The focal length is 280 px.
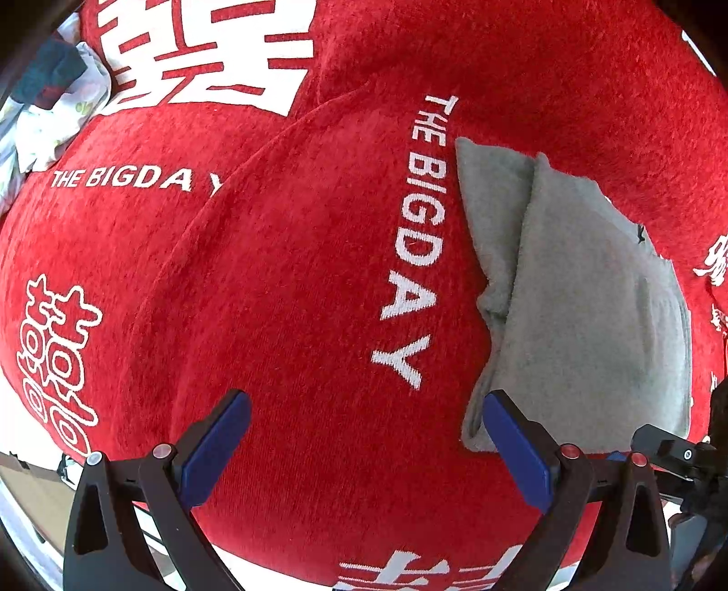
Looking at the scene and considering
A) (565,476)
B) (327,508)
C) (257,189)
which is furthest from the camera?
(257,189)

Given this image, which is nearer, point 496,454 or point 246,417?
point 246,417

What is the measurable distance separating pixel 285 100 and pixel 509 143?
0.286 m

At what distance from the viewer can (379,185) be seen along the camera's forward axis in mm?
233

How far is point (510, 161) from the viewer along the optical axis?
0.235 m

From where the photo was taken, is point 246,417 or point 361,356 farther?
point 361,356

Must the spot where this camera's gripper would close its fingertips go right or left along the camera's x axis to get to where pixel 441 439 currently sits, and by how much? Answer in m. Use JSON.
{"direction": "right", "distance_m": 0.057}

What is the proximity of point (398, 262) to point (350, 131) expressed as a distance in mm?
167

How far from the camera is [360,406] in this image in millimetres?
185

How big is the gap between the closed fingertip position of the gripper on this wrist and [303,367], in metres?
0.072

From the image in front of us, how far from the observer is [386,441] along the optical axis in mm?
181

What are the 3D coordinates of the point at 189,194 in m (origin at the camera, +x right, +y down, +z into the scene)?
(-0.169, -0.113, 0.218)

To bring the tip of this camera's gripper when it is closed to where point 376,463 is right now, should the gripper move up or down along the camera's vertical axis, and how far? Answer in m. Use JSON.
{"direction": "down", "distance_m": 0.075}

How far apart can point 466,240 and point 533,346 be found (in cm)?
10.4

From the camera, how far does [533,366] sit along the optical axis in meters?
0.180

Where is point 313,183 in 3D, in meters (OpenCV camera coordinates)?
(-0.045, -0.115, 0.234)

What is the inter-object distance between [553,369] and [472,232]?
13.1 cm

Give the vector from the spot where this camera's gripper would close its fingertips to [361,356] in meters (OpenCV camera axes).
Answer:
(-0.001, -0.002, 0.062)

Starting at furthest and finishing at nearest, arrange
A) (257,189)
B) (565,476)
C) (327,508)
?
(257,189) → (327,508) → (565,476)

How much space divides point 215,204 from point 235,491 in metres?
0.247

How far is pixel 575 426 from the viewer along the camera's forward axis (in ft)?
0.573

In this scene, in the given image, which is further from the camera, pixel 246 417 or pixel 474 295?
pixel 474 295

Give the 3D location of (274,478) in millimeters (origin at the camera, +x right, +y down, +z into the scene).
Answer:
(-65, 124, 172)

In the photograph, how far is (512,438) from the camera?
0.255 feet

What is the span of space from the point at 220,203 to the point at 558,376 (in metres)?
0.330

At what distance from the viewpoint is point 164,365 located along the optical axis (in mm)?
187

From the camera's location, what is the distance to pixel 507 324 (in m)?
0.178
